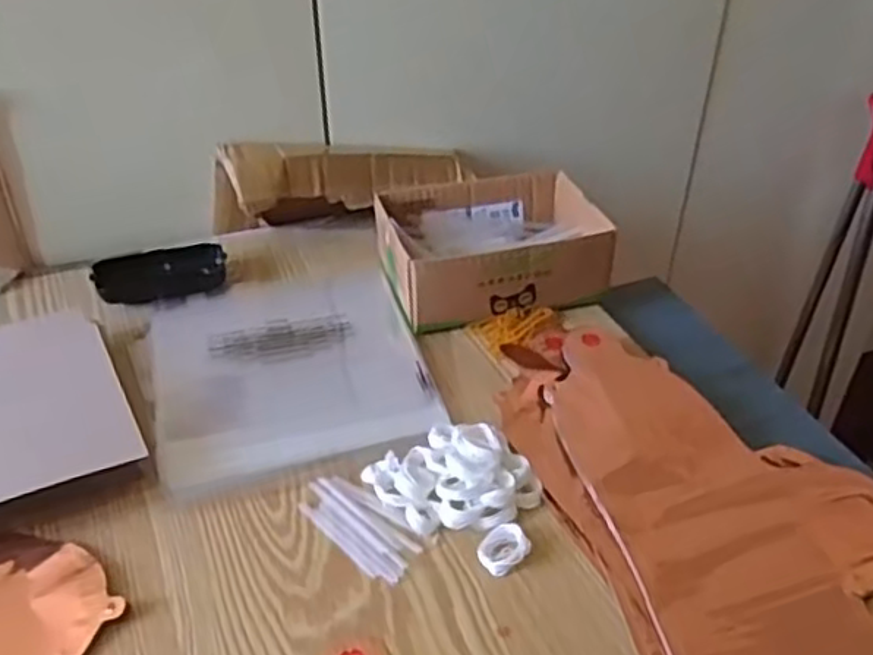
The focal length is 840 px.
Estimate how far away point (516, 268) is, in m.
0.708
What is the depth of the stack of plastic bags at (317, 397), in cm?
67.1
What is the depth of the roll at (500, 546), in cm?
52.0
